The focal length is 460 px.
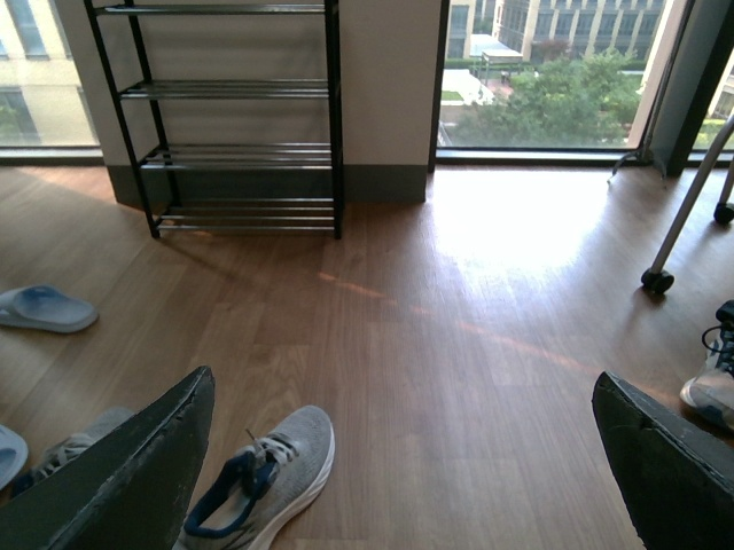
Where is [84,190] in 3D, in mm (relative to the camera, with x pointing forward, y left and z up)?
(1503, 940, 298)

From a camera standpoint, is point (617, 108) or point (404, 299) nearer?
point (404, 299)

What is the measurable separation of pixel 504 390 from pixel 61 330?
84.4 centimetres

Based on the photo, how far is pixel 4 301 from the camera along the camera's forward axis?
0.903 metres

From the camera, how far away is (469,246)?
1182mm

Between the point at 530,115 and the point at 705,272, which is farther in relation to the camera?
the point at 530,115

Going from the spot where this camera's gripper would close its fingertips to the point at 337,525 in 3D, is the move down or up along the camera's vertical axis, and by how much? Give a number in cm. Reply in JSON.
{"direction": "down", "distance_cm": 29.1}

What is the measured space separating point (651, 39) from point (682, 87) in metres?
0.212

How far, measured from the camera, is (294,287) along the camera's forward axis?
3.353 feet

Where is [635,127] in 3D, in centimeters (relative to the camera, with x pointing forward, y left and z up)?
(169.2, -100.4, 57.2)

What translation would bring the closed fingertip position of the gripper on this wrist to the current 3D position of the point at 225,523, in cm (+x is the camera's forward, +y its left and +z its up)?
(39.4, 16.3, -24.3)

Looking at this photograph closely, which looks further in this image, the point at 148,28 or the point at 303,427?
the point at 148,28

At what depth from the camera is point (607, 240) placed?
1214 mm

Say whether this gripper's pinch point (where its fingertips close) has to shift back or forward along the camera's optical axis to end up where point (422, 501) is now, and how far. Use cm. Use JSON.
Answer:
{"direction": "forward", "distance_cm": 50.5}

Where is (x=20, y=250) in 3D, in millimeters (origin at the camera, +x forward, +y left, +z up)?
(1157, 889, 77)

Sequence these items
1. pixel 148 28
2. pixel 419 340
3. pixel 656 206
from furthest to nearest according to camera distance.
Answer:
pixel 656 206 → pixel 148 28 → pixel 419 340

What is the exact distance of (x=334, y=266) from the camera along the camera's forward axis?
1095 millimetres

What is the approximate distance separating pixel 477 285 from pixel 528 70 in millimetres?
1010

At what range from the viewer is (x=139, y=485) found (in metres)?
0.071

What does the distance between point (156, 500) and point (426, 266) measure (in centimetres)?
103.9

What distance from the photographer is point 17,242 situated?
1.194 m

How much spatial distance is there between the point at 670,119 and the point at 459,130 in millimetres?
708

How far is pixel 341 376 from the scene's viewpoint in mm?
789

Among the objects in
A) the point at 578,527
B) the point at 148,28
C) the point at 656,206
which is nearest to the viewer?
the point at 578,527

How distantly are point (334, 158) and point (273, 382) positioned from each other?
59.6cm

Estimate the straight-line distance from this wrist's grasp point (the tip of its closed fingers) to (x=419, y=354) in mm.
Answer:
750

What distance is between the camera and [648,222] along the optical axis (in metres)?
1.311
